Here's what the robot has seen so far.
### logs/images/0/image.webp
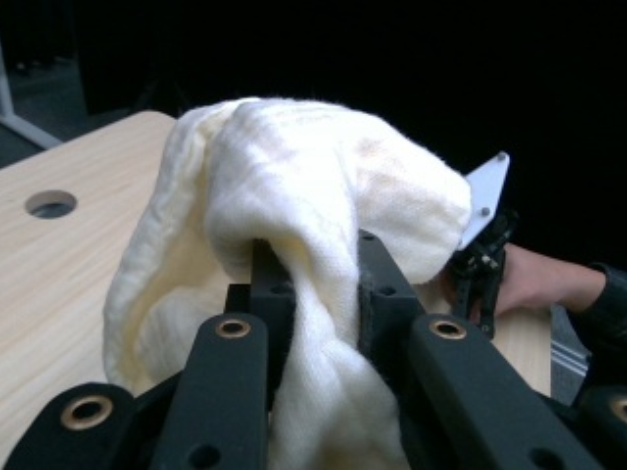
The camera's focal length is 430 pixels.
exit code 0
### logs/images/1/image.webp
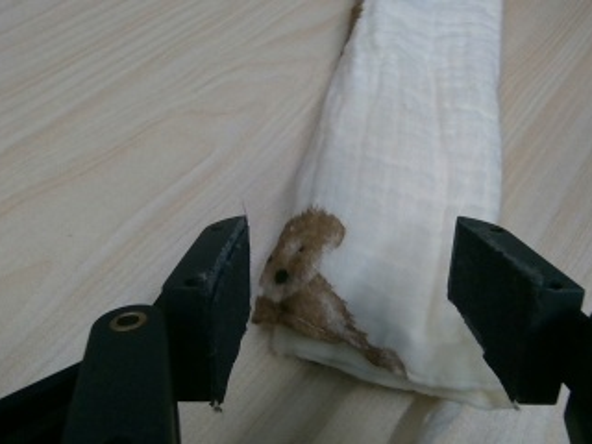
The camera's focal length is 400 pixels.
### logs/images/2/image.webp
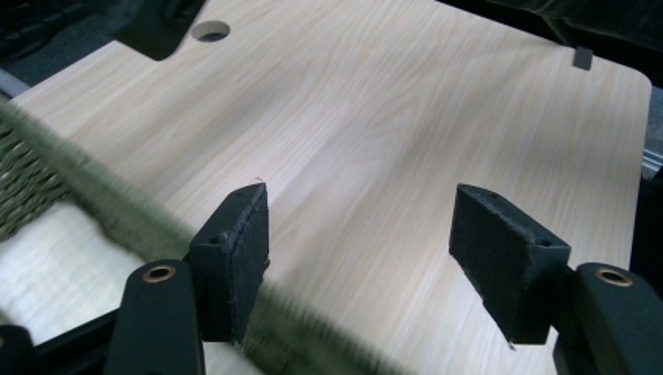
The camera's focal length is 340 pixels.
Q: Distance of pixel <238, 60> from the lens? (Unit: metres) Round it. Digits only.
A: 0.41
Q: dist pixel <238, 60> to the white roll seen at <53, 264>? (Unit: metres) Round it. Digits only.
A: 0.28
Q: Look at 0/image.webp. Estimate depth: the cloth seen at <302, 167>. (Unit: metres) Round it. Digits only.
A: 0.09
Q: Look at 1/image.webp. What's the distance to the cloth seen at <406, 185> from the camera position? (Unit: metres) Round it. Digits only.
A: 0.16
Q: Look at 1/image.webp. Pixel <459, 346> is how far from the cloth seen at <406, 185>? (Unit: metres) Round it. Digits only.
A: 0.07
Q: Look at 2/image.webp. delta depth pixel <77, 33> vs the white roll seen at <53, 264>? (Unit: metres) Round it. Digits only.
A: 1.25
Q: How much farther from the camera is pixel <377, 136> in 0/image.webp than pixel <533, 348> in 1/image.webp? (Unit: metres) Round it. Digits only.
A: 0.04
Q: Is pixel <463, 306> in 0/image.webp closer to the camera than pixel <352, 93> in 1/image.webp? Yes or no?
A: No
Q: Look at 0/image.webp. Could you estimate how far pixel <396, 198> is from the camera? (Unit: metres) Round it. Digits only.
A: 0.12
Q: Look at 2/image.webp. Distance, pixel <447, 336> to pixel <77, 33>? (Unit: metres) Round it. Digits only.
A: 1.94
